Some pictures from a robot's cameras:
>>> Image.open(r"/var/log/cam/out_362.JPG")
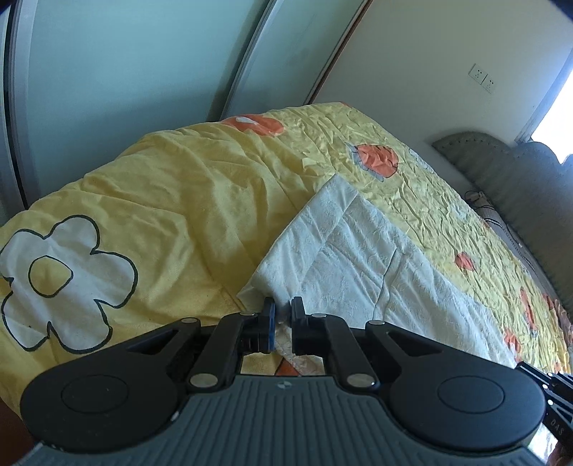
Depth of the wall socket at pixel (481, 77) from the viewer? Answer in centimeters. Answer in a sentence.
Relative to the camera, the wall socket at pixel (481, 77) sits at a depth of 92.5 cm.
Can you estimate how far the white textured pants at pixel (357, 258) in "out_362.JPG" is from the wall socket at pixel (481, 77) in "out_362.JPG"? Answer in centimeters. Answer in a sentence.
As the crow flies, the wall socket at pixel (481, 77) in "out_362.JPG" to the white textured pants at pixel (357, 258) in "out_362.JPG" is 150.9 cm.
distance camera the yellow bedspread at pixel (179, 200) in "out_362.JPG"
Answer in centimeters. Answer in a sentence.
The yellow bedspread at pixel (179, 200) in "out_362.JPG" sits 19.9 cm from the camera.
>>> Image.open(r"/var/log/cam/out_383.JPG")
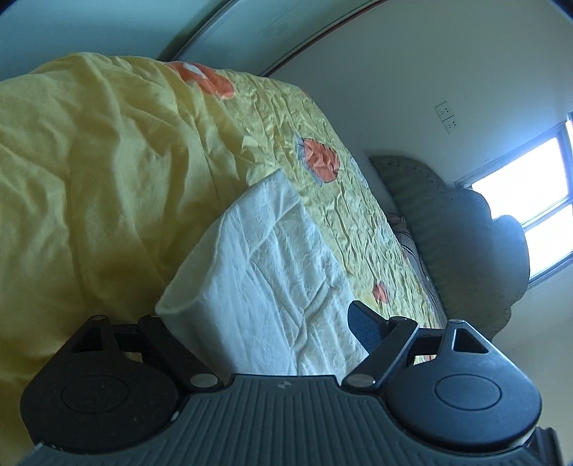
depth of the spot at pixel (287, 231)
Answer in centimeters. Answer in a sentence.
The estimated depth of the spot at pixel (287, 231) from the camera is 21.1 cm.
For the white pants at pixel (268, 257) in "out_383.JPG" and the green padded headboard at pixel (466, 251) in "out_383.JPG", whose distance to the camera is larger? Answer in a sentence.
Ranking the white pants at pixel (268, 257) in "out_383.JPG" and the green padded headboard at pixel (466, 251) in "out_383.JPG" by depth, the farther comes out as the green padded headboard.
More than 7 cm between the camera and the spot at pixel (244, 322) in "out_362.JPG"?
Yes.
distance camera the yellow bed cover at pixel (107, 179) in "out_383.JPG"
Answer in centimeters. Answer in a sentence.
By my estimate, the yellow bed cover at pixel (107, 179) in "out_383.JPG" is 11.0 cm from the camera.
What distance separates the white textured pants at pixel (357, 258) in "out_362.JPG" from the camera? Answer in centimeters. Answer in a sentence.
Relative to the camera, the white textured pants at pixel (357, 258) in "out_362.JPG" sits at a depth of 23.3 cm.
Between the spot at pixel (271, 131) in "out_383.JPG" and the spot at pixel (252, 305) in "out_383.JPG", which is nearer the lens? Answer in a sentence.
Between the spot at pixel (252, 305) in "out_383.JPG" and the spot at pixel (271, 131) in "out_383.JPG", the one that comes first in depth is the spot at pixel (252, 305) in "out_383.JPG".
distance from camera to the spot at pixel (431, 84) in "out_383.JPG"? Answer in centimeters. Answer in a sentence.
Along the camera's viewing axis, the spot at pixel (431, 84) in "out_383.JPG" is 109.7 cm out.
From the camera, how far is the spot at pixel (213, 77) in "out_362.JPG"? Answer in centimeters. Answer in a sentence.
The spot at pixel (213, 77) in "out_362.JPG" is at a depth of 72.7 cm.
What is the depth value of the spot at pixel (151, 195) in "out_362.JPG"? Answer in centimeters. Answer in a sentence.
The spot at pixel (151, 195) in "out_362.JPG" is at a depth of 19.1 cm.
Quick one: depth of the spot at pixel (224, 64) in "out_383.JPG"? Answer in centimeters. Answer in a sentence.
The image puts the spot at pixel (224, 64) in "out_383.JPG" at a depth of 91.9 cm.
